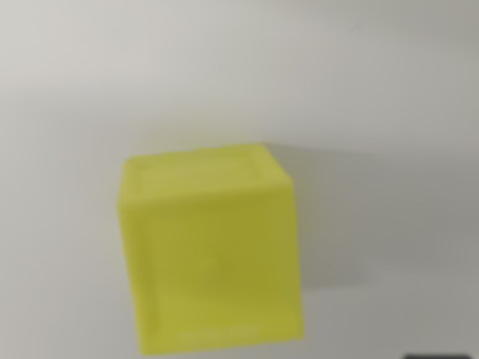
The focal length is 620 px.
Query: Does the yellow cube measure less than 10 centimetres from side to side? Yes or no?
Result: yes
